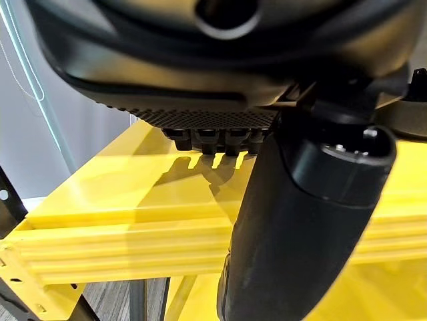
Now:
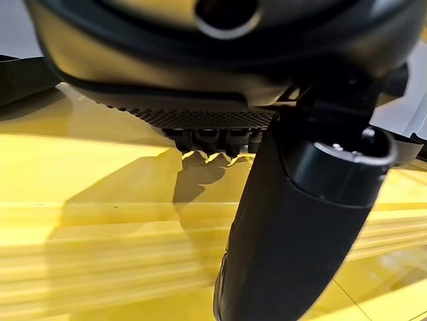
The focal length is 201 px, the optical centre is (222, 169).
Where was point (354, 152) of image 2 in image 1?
on the gripper
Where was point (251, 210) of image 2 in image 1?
on the gripper
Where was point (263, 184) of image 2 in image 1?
on the gripper
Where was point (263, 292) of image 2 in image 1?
on the gripper
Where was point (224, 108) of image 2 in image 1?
on the gripper
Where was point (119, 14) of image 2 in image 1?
on the gripper
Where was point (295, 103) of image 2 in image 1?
on the gripper
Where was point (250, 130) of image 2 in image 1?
on the gripper
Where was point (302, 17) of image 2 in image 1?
on the gripper
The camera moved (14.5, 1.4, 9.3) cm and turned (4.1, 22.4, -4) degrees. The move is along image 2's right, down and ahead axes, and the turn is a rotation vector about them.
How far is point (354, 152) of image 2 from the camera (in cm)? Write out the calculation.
In image 1: it moves with the camera, so can't triangulate
Depth by eye ≈ 4.9 cm
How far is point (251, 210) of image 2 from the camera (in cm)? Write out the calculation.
In image 1: it moves with the camera, so can't triangulate
Depth by eye ≈ 6.5 cm
